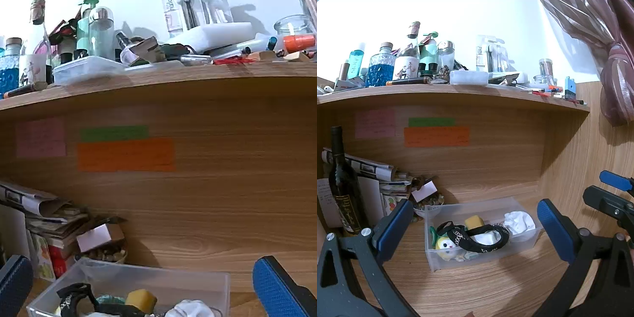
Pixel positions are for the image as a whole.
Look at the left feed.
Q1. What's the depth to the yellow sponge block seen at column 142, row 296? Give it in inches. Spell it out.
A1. thirteen inches

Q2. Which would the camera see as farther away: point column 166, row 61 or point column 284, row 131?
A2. point column 284, row 131

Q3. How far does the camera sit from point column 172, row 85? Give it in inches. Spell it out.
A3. eleven inches

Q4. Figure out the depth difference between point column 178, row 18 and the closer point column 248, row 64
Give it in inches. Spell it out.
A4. seven inches

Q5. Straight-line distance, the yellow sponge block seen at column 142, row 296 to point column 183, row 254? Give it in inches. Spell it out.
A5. seven inches

